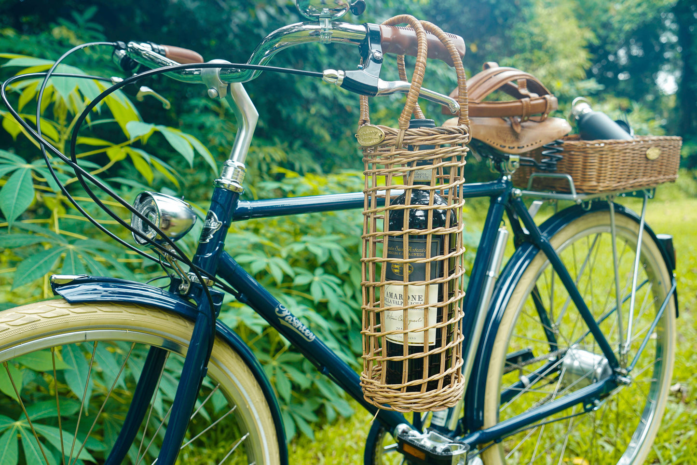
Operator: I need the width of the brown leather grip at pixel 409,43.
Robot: That'd be about 3.1 centimetres.
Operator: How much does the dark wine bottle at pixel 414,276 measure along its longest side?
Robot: Approximately 31.9 centimetres.
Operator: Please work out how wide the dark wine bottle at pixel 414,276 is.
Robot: I'd say 6.5 centimetres.
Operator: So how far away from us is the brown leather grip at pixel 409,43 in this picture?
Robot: 60.9 centimetres from the camera.
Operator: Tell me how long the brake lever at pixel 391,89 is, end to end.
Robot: Estimated 15.6 centimetres.
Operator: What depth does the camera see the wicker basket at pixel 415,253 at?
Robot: The depth is 61.5 centimetres.
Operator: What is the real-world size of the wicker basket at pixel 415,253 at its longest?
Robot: 45.3 centimetres or so.
